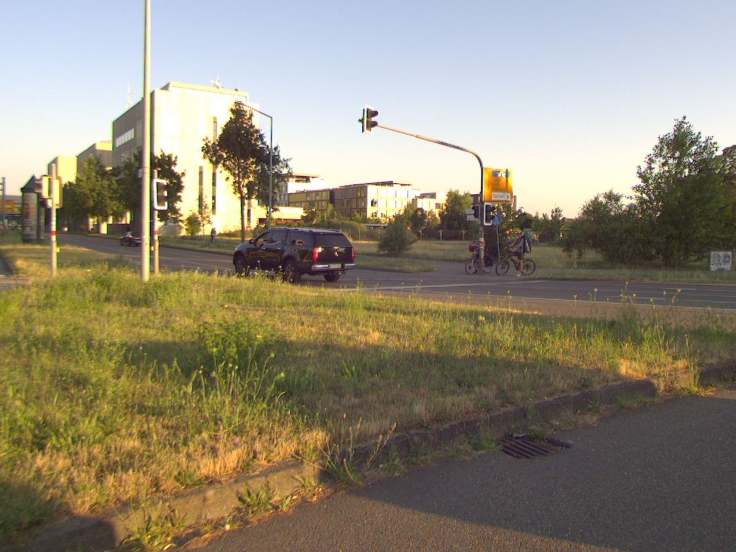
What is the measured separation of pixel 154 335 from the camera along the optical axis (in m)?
7.49

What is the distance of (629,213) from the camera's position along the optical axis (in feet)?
97.6

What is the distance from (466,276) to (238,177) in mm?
26426

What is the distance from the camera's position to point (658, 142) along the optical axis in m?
30.4

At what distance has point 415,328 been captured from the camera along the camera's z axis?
819 cm

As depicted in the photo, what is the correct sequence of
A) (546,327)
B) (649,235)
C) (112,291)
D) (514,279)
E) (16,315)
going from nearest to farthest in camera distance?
(546,327) → (16,315) → (112,291) → (514,279) → (649,235)

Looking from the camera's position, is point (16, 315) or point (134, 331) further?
point (16, 315)

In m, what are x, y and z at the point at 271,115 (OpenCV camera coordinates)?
(-6.73, -10.88, 41.48)

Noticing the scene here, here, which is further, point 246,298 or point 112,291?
point 112,291

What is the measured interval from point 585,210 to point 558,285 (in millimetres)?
13734

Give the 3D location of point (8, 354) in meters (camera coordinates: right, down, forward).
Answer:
(-3.68, 0.76, 6.40)

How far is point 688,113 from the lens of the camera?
96.1 feet

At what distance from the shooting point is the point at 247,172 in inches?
1709

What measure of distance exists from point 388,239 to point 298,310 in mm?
31179

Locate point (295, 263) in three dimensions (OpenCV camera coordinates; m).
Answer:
(-2.29, -0.41, 19.20)

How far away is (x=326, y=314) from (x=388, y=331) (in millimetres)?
1592

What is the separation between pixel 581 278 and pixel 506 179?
5.98 metres

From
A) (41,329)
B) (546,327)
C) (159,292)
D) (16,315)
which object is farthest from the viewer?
(159,292)

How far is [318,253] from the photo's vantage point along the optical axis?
60.7ft

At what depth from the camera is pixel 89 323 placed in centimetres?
841

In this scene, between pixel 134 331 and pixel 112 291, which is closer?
pixel 134 331

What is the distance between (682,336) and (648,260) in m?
26.5

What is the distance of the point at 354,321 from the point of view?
8819mm
